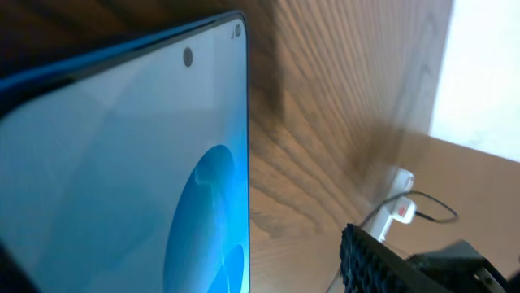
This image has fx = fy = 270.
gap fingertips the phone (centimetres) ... 5
